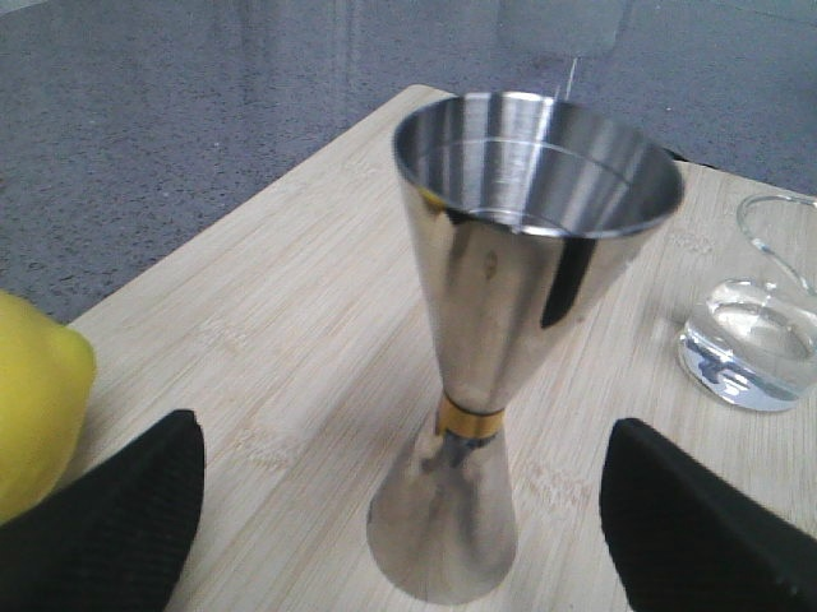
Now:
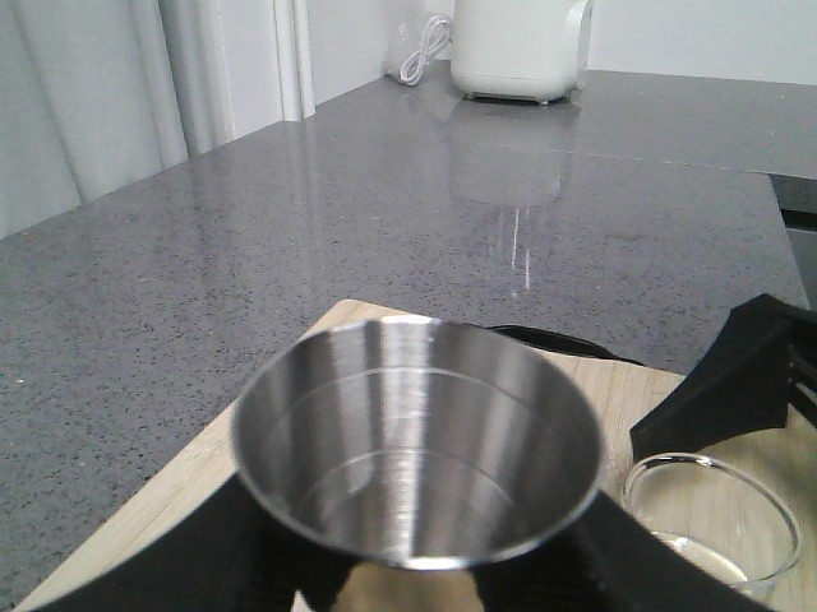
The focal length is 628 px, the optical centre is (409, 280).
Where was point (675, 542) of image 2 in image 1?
[747, 301]
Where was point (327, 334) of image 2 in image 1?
moved
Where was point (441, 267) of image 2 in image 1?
[507, 75]
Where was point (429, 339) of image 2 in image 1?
moved
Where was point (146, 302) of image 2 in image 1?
[209, 71]
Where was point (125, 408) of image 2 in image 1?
[202, 155]
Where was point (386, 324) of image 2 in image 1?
moved
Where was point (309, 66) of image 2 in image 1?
out of view
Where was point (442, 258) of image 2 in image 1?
[508, 67]
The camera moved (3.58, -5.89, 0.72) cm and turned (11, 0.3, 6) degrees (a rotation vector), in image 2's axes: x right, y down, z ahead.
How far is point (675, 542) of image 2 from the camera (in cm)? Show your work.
In image 1: (747, 301)
Lens distortion: small
With the camera's turn undone = (747, 301) rotated by (-11, -0.3, -6) degrees = (756, 387)
Disparity in y = 387 − 542 = -155 px
Pixels from centre = 387 − 280 = 107 px
Depth = (focal length × move down − pixels from centre × move ahead) / disparity = (628 × (-5.89) − 107 × 0.72) / (-155) = (-3698.92 − 77.04) / (-155) = -3775.96 / (-155) = 24.4 cm
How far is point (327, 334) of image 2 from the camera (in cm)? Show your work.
In image 1: it moved, so can't triangulate
Estimated depth ≈ 9.8 cm
